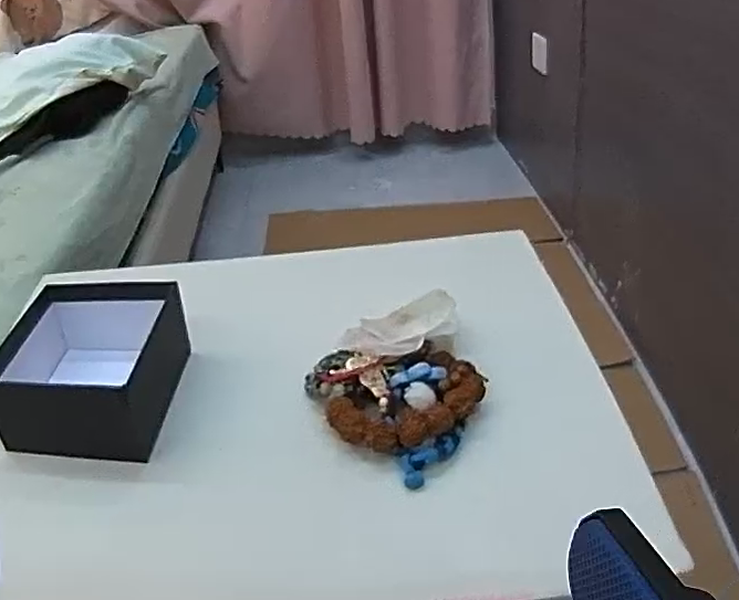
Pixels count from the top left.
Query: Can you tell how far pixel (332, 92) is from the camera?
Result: ~1938 mm
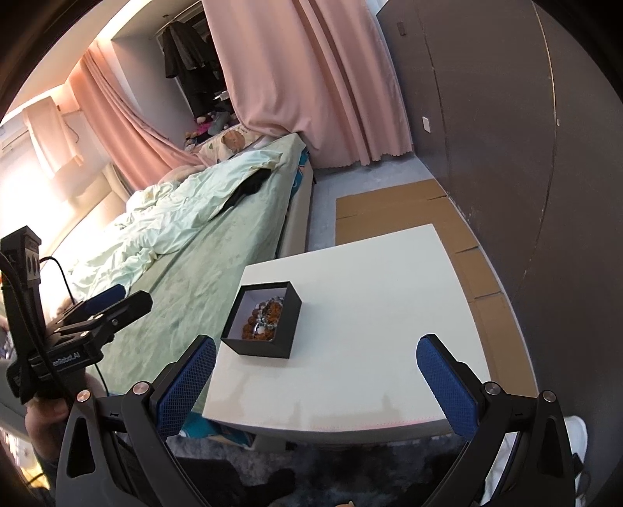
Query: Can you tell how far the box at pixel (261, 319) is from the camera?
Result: ~406 mm
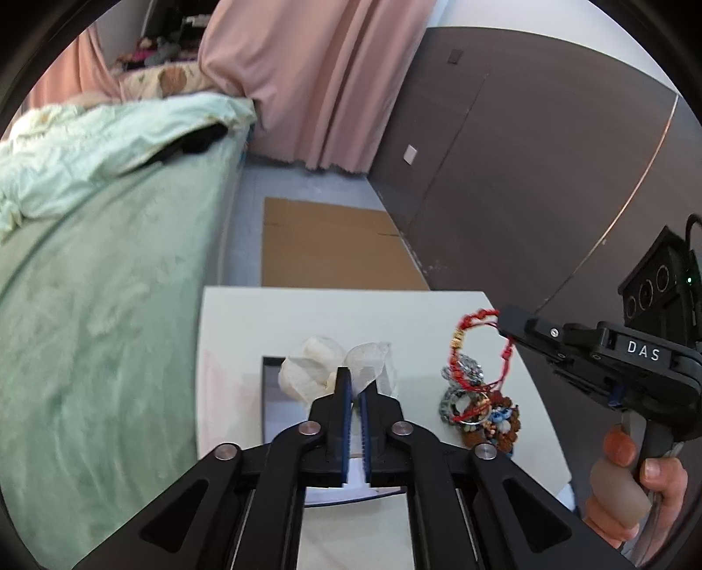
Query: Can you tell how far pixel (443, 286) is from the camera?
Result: ~1077 mm
